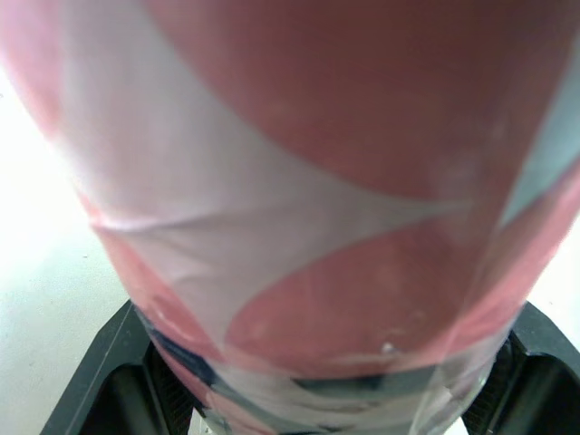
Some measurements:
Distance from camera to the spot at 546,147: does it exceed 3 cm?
Yes

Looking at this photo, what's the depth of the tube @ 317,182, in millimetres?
47 mm

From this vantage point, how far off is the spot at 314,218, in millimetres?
48 mm

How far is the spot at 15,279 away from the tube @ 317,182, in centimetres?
13.0 cm

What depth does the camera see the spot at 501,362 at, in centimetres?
6.4 cm

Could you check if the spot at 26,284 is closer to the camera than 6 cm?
No

